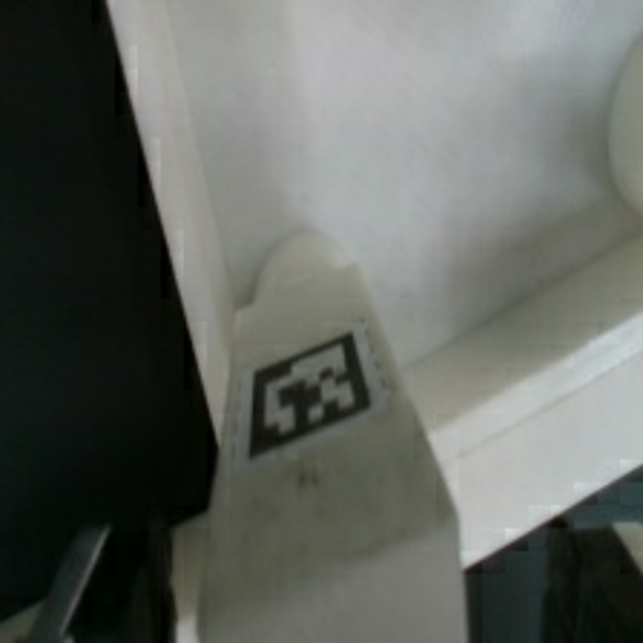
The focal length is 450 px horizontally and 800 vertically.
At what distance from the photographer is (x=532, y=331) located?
0.452 feet

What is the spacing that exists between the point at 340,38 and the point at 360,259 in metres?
0.038

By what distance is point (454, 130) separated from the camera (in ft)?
0.454

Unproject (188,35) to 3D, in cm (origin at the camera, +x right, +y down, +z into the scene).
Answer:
(-3.8, -4.4, 12.6)

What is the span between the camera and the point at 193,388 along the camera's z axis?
0.474ft

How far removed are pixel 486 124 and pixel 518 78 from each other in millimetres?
12

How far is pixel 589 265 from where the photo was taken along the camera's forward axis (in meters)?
0.149

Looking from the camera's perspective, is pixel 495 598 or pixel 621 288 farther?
pixel 495 598

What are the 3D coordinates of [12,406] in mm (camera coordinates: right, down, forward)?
(-96, 16, 140)

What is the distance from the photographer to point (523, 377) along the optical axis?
0.413 ft

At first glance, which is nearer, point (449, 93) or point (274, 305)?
point (274, 305)

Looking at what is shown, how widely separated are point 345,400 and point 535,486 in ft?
0.272

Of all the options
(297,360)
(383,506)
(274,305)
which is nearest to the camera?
(383,506)

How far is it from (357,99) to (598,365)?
0.262 feet

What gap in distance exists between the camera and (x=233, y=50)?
12.8 centimetres

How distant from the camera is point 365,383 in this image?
7.6 centimetres

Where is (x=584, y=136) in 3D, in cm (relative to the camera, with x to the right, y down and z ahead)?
(8.1, -3.2, 14.3)

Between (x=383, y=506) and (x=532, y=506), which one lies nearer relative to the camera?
(x=383, y=506)

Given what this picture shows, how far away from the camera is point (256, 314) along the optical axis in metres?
0.110

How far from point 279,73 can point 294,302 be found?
44mm

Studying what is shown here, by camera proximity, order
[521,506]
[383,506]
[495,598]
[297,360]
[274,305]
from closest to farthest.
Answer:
[383,506], [297,360], [274,305], [521,506], [495,598]

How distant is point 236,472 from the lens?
68 mm

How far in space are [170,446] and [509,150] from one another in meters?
0.120
